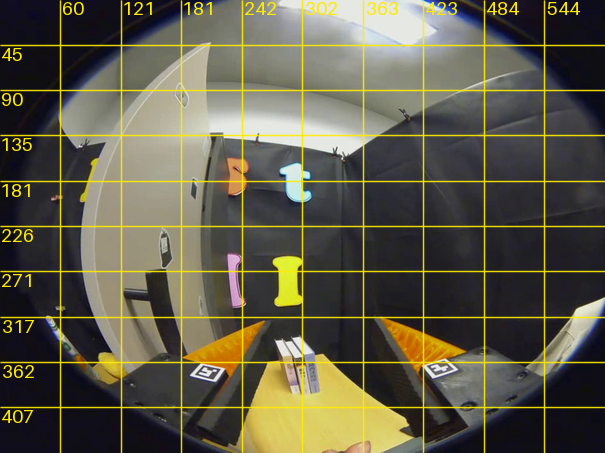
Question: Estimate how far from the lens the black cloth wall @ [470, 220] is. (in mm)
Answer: Its depth is about 442 millimeters.

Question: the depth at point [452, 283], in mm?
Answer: Maybe 470 millimeters.

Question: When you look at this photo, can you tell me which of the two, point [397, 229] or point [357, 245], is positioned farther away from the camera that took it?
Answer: point [357, 245]

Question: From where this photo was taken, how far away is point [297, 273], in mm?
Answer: Roughly 936 millimeters.

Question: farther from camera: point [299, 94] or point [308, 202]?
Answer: The more distant is point [299, 94].

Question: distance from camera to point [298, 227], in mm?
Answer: That's 980 millimeters.

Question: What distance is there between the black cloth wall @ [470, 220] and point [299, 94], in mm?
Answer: approx 1548 millimeters

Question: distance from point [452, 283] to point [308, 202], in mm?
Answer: Looks like 774 millimeters.

